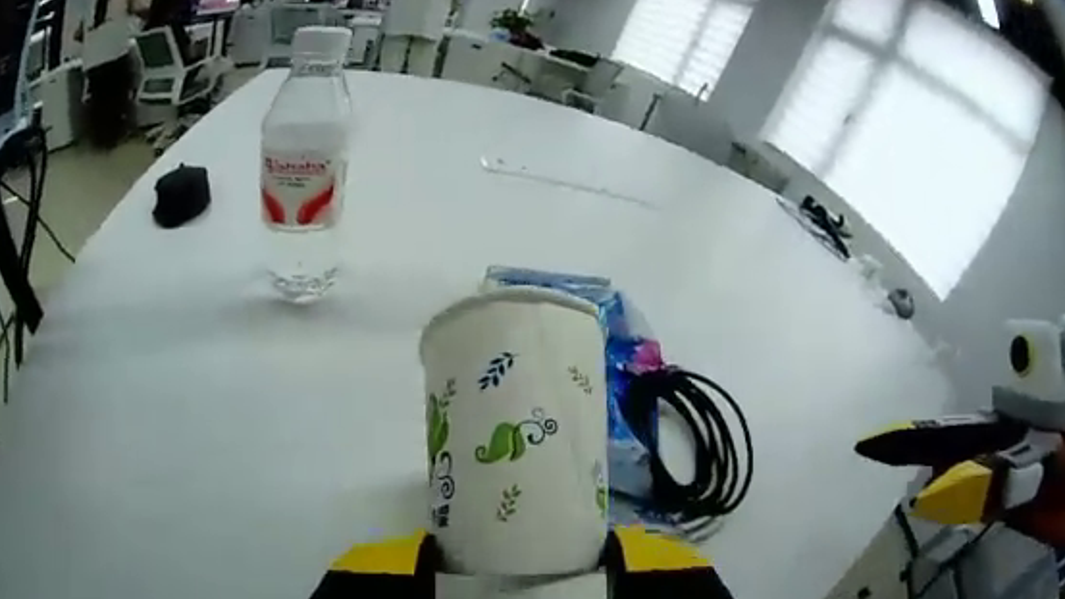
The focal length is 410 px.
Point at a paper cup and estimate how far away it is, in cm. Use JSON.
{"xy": [513, 357], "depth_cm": 11.0}
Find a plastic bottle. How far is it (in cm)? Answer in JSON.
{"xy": [307, 126], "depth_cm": 16.5}
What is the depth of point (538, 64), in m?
2.925
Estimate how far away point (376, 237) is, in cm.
32.4
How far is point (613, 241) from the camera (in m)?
0.456
